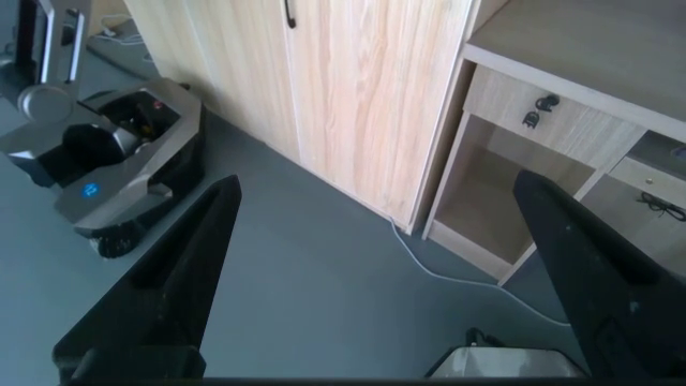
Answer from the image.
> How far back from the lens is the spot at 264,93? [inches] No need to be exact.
44 inches.
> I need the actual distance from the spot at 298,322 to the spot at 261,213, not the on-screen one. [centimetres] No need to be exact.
41 centimetres.
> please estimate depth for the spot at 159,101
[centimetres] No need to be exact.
122 centimetres.
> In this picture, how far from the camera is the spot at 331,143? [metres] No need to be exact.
1.09 metres.
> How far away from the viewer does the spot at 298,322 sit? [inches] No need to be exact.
41 inches.
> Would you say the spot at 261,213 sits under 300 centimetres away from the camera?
Yep.
